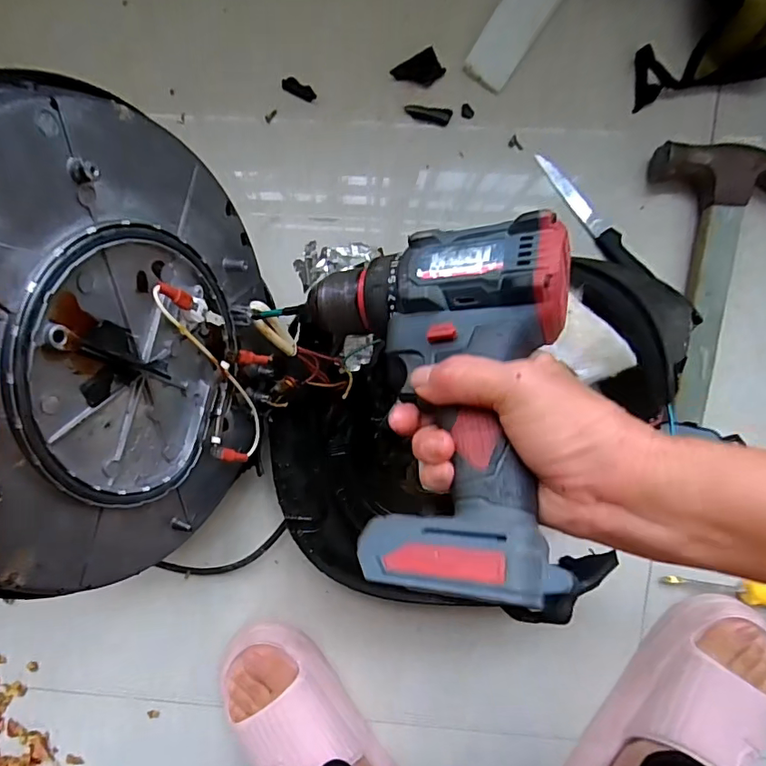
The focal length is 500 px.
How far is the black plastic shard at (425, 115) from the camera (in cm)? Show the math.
Edges: (403, 110), (452, 116)
Actual size ≈ 4.4 cm
Size in pixels = sqrt((452 - 403)^2 + (116 - 110)^2) = 49 px
Depth = focal length * actual size / size in pixels = 500 * 4.4 / 49 = 44.9 cm
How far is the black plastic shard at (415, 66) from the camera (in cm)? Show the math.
Edges: (393, 79), (436, 54)
Actual size ≈ 4.4 cm
Size in pixels = sqrt((436 - 393)^2 + (79 - 54)^2) = 50 px
Depth = focal length * actual size / size in pixels = 500 * 4.4 / 50 = 44.0 cm
